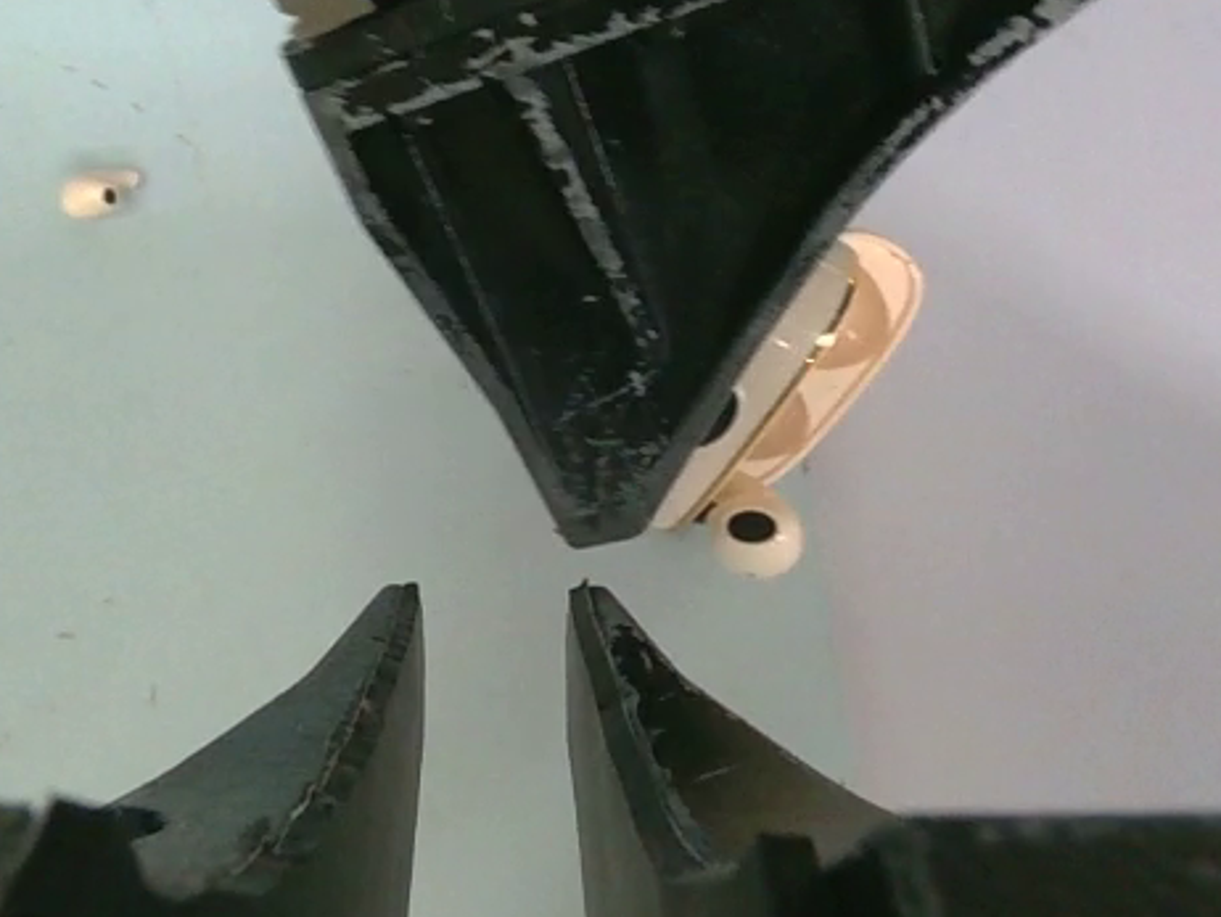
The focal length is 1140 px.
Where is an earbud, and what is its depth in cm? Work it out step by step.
Position in the image: (757, 521)
Opposite edges: (719, 498), (790, 569)
Apparent size = √((790 − 719)² + (569 − 498)²) = 100 px
Actual size ≈ 1.6 cm
Distance = focal length × actual size / apparent size = 1140 × 1.6 / 100 = 18.2 cm
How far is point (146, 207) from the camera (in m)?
0.39
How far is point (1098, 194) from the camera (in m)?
0.59
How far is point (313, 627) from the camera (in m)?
0.43
